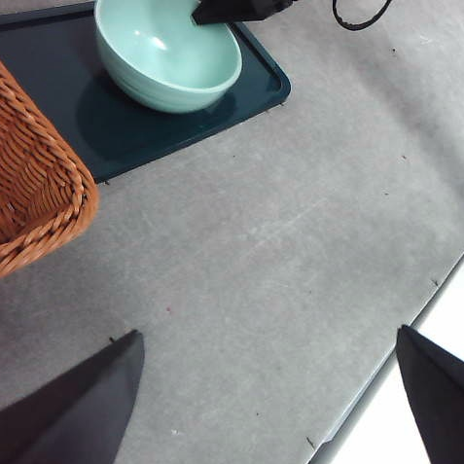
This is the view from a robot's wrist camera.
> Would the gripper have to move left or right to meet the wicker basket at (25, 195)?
left
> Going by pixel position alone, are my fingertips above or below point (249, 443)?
above
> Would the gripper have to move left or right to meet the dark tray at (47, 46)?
left
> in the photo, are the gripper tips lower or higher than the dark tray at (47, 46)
lower
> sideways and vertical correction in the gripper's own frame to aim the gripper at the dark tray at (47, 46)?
left: 0.188m; up: 0.088m
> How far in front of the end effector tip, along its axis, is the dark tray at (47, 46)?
0.295m
